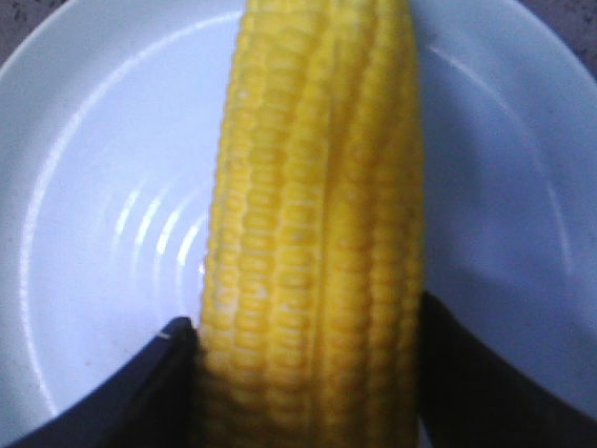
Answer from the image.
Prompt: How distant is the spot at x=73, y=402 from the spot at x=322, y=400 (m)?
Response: ~0.096 m

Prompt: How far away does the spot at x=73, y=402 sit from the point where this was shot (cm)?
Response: Estimated at 15.6 cm.

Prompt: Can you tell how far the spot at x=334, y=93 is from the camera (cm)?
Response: About 10.2 cm.

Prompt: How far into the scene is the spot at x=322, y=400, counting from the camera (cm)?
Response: Depth: 9.5 cm.

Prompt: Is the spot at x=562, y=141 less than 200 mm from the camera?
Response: yes

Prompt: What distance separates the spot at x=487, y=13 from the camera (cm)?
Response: It's 12.8 cm away.

